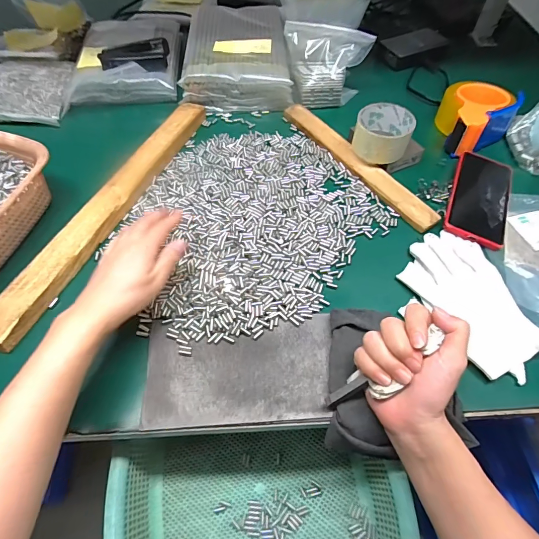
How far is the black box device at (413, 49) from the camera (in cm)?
66.5
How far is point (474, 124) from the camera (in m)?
0.501
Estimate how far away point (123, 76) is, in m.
0.597
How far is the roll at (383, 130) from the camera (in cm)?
50.7
